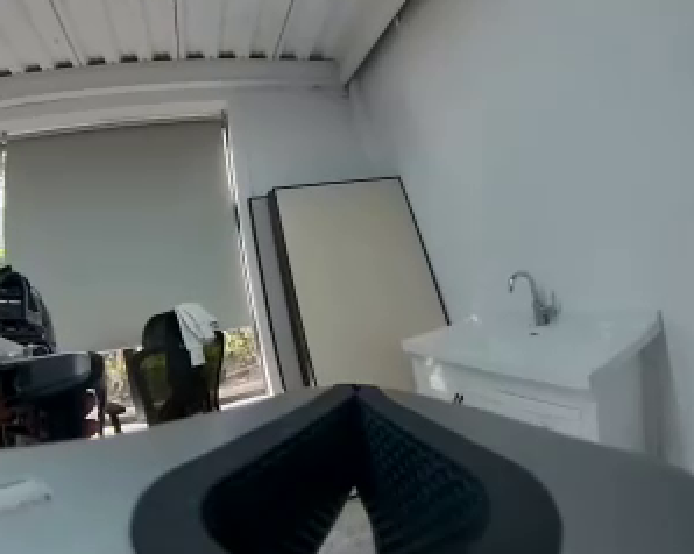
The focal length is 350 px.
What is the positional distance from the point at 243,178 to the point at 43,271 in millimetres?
1625

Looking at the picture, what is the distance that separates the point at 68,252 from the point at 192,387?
1485mm

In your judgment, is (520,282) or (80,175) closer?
(520,282)

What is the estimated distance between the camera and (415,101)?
2.040m

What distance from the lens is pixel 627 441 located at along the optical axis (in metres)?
0.971

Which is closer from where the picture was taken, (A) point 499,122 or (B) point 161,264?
(A) point 499,122

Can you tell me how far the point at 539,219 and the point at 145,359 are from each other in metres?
1.920

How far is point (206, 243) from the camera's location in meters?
2.516

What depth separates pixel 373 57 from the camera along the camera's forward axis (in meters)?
2.344

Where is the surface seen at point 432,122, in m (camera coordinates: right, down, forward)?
(0.519, -0.934, 1.954)

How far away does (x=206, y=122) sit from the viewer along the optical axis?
254.6 centimetres

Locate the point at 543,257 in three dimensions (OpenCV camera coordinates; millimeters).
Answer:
(897, -68, 1474)

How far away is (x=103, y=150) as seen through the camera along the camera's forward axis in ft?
7.424

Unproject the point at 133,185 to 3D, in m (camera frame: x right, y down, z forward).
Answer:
(-1.604, -0.638, 2.347)

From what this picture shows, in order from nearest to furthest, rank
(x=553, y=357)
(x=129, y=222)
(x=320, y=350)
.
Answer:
1. (x=553, y=357)
2. (x=320, y=350)
3. (x=129, y=222)

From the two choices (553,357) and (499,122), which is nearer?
(553,357)

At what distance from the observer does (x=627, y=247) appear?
1.096m

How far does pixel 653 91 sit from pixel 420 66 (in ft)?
4.657

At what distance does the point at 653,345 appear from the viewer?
1.037m

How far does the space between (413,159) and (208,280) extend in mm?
1700

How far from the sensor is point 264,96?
8.295ft

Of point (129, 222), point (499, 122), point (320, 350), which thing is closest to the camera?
point (499, 122)

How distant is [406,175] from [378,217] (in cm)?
36.9
